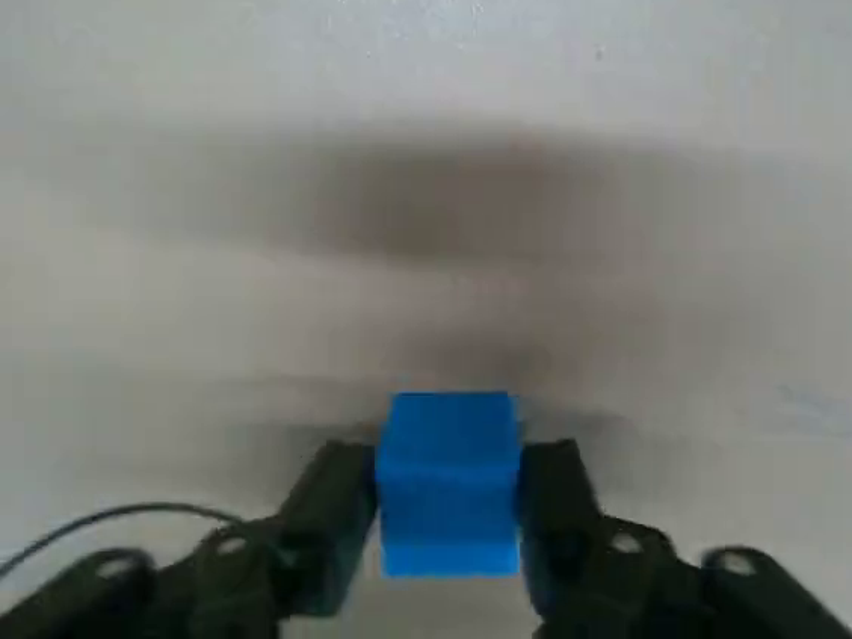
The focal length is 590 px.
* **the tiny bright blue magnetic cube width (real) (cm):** 3.1
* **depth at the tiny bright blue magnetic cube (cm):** 13.0
